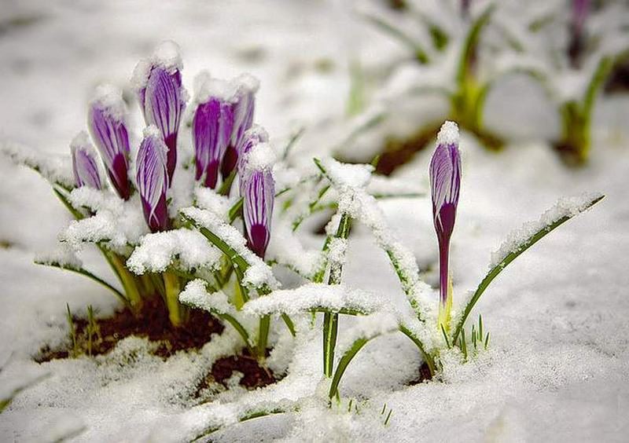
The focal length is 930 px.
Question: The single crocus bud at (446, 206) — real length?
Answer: 9.5 cm

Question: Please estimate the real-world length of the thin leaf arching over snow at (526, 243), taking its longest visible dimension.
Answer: 9.4 cm

